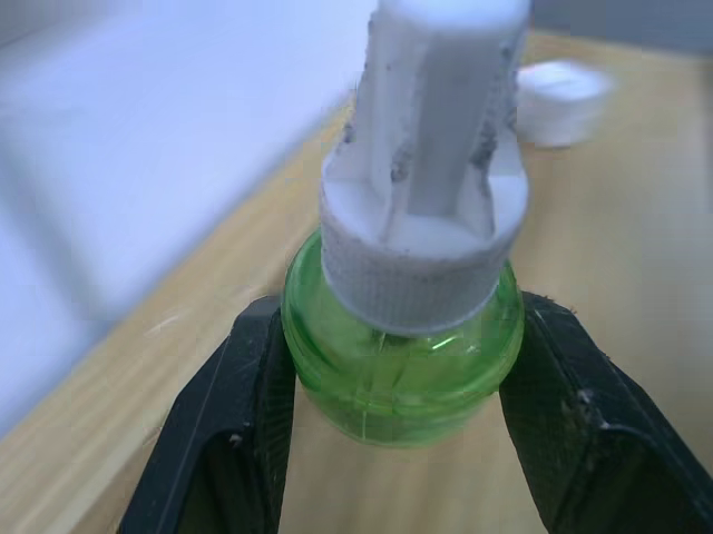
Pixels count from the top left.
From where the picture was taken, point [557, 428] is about 7 cm away.
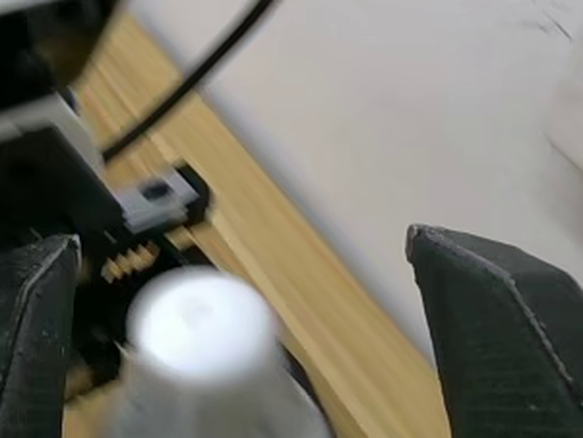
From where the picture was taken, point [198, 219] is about 16 cm away.
